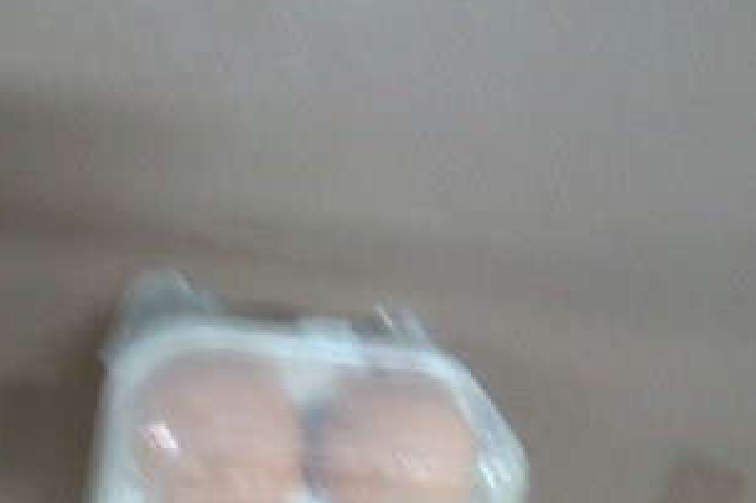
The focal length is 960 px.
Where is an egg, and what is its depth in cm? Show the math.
Position in the image: (392, 452)
Endpoints: (311, 452), (474, 452)
Apparent span = 474 − 311 = 163 px
True span ≈ 4.1 cm
Depth = focal length × true span ÷ apparent span = 960 × 4.1 ÷ 163 = 24.1 cm
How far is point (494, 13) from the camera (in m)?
0.27
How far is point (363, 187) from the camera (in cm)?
27.3
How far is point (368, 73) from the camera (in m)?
0.27
